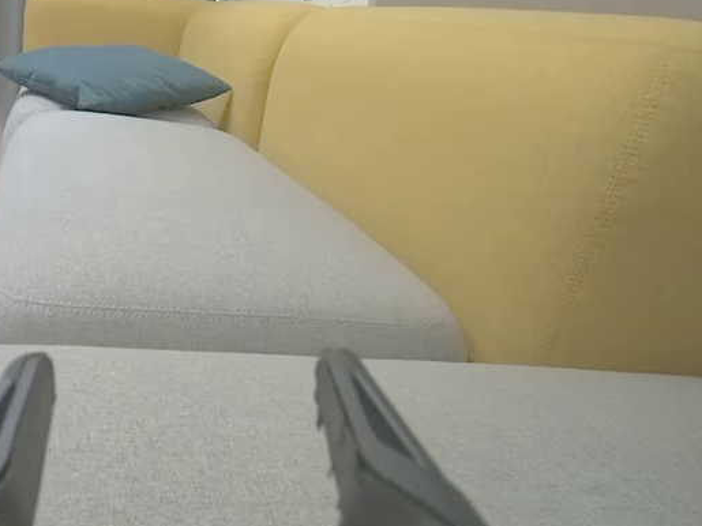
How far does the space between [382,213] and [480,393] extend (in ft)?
1.934

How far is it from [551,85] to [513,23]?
179 millimetres

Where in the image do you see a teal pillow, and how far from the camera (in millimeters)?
[111,78], 1614 millimeters

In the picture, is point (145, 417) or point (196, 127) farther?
point (196, 127)

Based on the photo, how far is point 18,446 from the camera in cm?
7.7

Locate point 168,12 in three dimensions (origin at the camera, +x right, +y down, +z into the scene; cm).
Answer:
(-73.2, -101.9, 268.1)

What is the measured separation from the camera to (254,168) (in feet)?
4.139

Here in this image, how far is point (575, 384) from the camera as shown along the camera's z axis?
0.591m

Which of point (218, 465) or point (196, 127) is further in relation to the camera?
point (196, 127)

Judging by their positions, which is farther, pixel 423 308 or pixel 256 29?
pixel 256 29

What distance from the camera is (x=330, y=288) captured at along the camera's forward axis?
0.754 meters

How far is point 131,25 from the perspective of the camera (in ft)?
8.698

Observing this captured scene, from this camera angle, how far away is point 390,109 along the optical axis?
1114mm

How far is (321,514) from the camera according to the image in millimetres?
333

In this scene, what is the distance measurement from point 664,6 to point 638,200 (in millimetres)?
498

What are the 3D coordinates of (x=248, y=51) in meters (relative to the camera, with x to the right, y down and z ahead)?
(-0.276, -0.571, 1.828)

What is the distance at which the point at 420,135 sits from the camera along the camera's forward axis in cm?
102.1

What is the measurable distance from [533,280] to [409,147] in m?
0.332
